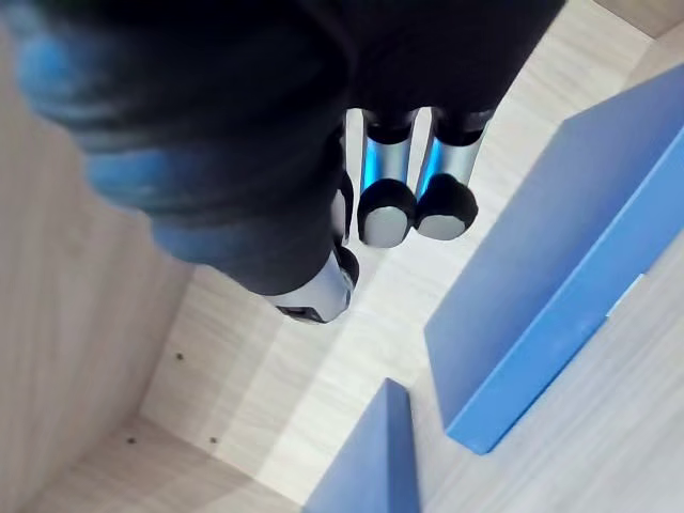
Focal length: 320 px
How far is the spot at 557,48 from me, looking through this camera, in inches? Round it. About 14 inches
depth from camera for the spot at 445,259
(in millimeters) About 408 millimeters
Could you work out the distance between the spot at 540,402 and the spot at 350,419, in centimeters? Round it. About 30 centimeters
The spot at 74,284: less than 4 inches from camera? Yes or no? No
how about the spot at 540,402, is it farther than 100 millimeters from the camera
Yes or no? Yes
